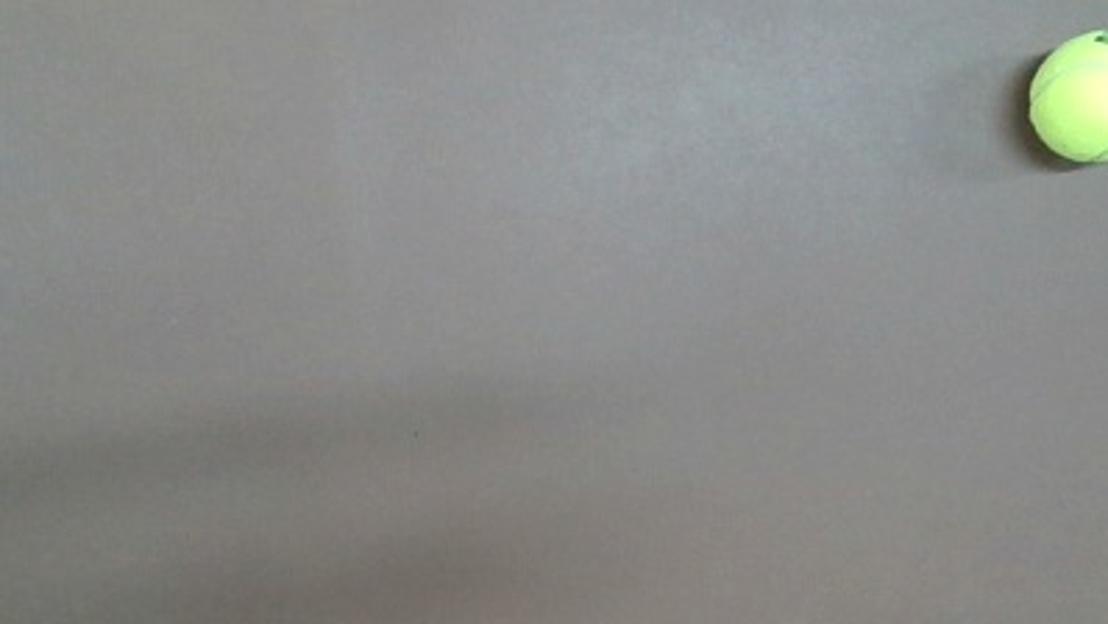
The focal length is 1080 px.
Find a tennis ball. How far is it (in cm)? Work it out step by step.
Position in the image: (1098, 98)
Endpoints: (1101, 32), (1101, 160)
Apparent size = 160 − 32 = 128 px
Physical size ≈ 6.4 cm
Depth = focal length × physical size / apparent size = 1080 × 6.4 / 128 = 54.0 cm
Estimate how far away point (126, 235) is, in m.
0.614
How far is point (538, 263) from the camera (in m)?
0.614
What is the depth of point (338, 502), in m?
0.639
